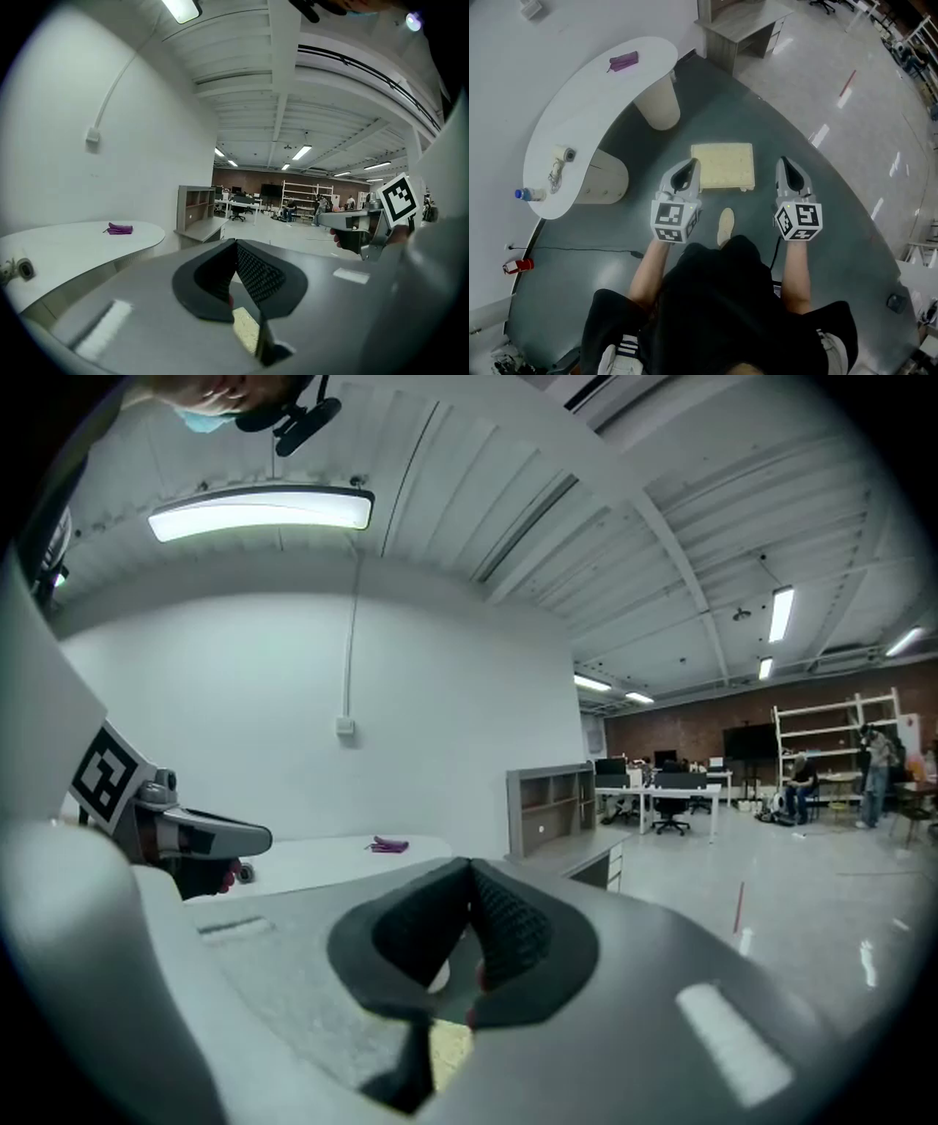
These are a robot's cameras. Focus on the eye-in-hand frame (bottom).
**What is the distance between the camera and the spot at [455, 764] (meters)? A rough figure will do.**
1.36 meters.

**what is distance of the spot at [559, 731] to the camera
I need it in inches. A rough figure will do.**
73 inches.

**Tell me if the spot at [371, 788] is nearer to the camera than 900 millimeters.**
No.

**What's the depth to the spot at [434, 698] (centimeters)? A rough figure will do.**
133 centimeters.

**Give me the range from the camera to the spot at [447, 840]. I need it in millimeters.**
1299 millimeters.

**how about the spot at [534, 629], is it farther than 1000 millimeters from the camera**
Yes.

